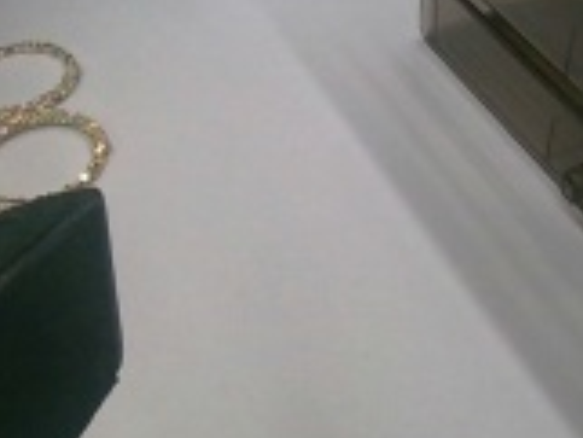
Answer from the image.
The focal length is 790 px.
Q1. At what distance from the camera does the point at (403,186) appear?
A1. Maybe 25 cm.

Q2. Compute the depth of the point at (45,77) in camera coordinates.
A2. Around 30 cm.

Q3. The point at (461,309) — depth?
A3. 22 cm, roughly.

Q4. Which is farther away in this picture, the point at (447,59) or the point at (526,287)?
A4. The point at (447,59).

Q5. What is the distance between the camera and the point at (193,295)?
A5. Looks like 23 cm.

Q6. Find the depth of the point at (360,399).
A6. 20 cm, roughly.

